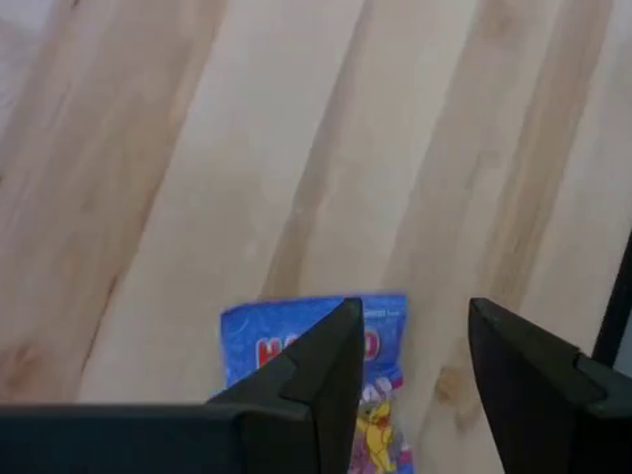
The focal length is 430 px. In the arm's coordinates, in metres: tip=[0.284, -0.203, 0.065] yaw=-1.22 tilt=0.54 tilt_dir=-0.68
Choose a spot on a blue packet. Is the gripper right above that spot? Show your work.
Blue packet: at (265, 324)
Going straight down, the gripper lands at: (329, 277)
Error right in the picture: about -0.025 m
Error up in the picture: about -0.015 m
Picture right, in the arm's axes = (cos(yaw), sin(yaw)) = (cos(-1.22), sin(-1.22)) = (0.344, -0.939)
Picture up, in the arm's axes = (-sin(yaw), cos(yaw)) = (0.939, 0.344)
Move = error right * picture right + error up * picture up = -0.025 * (0.344, -0.939) + (-0.015) * (0.939, 0.344) = (-0.023, 0.018) m
Target = tip + move = (0.284, -0.203) + (-0.023, 0.018) = (0.261, -0.185) m
Length of the move = sqrt((-0.023)^2 + 0.018^2) = 0.029 m
Lined up (within 0.02 m)? 0.029 >= 0.02, so no
